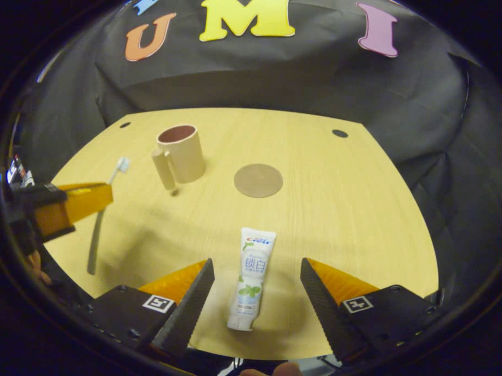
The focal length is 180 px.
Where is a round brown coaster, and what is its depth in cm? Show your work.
Location: (258, 180)
Edge pixels: (233, 180), (283, 180)
Size in pixels = 283 - 233 = 50 px
Actual size ~ 8.8 cm
Distance = focal length * actual size / size in pixels = 180 * 8.8 / 50 = 31.7 cm
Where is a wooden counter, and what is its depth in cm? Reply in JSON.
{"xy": [348, 212], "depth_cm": 26.9}
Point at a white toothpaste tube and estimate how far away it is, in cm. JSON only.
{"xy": [250, 277], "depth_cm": 16.9}
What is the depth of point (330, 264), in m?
0.200
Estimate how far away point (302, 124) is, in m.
0.515
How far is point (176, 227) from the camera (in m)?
0.230
